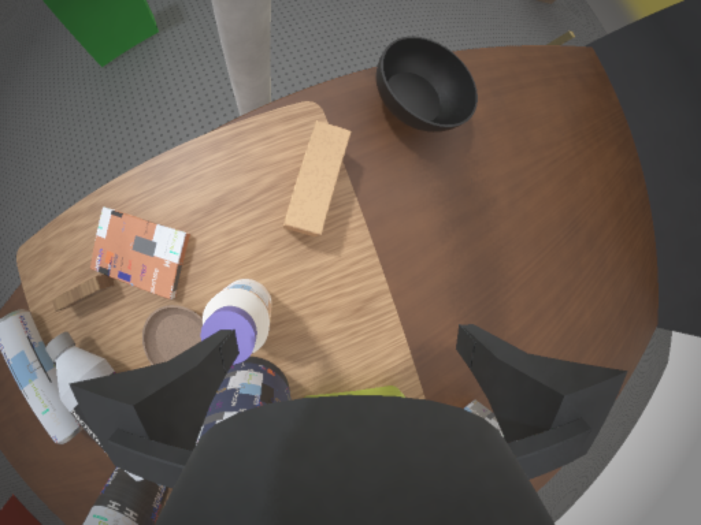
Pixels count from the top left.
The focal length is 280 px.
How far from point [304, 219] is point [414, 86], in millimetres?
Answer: 175
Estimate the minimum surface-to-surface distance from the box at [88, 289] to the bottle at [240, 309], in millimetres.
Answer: 105
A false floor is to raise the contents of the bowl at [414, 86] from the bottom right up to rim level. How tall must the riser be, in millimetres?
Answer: 38
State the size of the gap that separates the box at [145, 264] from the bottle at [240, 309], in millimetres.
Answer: 40
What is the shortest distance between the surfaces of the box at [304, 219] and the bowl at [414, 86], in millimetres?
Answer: 45
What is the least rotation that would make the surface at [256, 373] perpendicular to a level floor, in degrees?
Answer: 0
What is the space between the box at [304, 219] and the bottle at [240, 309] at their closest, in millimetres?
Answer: 48
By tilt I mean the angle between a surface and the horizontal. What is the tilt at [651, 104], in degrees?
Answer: 90
